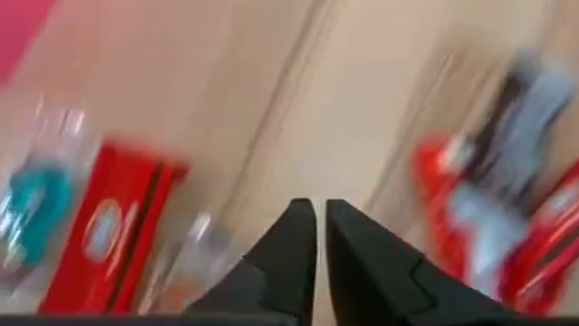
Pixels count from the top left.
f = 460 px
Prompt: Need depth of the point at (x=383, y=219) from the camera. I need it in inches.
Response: Approx. 7.8 in.

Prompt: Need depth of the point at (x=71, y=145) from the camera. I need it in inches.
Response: Approx. 7.5 in.

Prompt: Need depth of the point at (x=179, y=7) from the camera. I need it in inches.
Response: Approx. 7.8 in.

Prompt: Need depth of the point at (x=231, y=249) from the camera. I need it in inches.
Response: Approx. 7.6 in.

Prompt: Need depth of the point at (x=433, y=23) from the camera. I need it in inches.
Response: Approx. 8.1 in.

